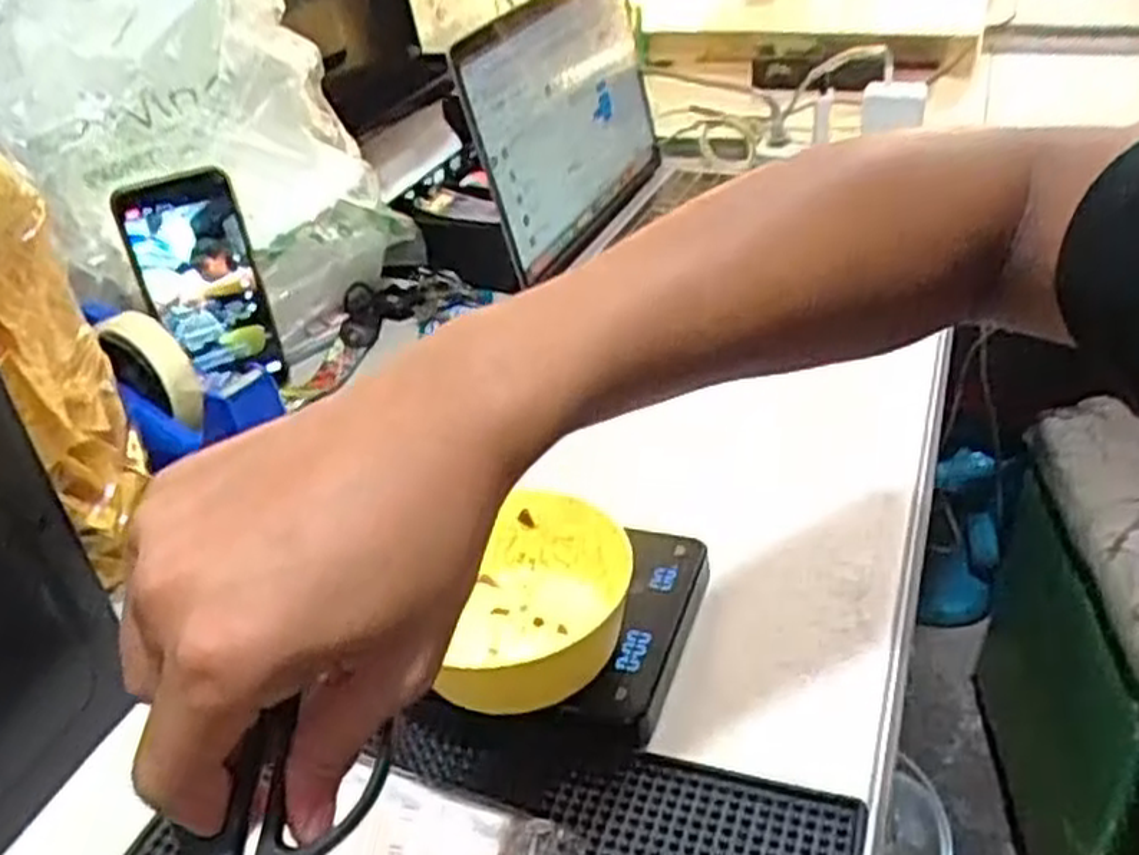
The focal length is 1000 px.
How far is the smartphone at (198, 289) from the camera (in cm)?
70.2
